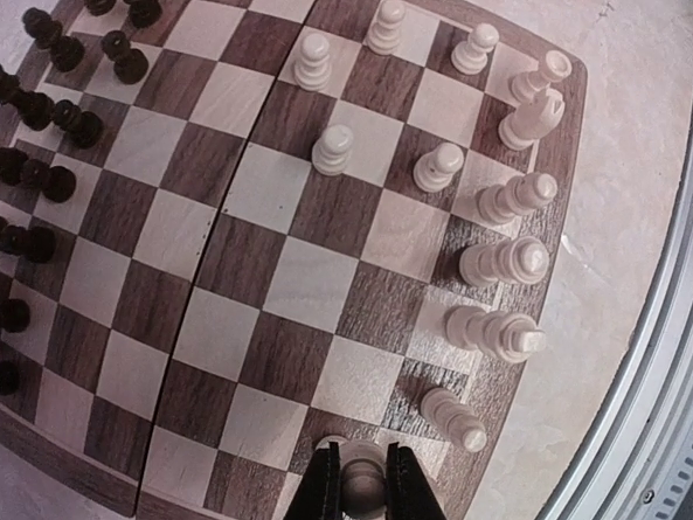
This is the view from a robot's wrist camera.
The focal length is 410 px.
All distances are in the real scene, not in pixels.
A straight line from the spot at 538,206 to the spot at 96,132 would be 18 cm long.
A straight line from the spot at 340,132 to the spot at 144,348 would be 11 cm long.
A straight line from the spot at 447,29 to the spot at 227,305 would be 16 cm long.
